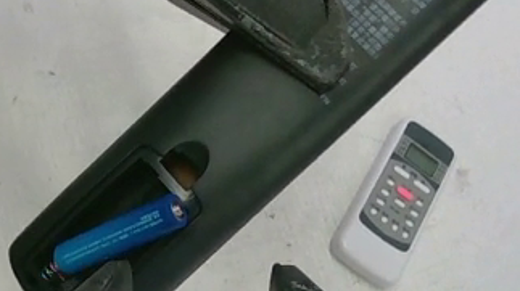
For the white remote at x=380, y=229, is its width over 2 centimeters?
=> Yes.
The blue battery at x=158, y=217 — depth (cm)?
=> 18.0 centimeters.
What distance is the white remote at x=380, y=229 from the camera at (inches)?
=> 17.8 inches.
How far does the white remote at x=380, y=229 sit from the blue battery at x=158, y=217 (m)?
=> 0.305 meters.
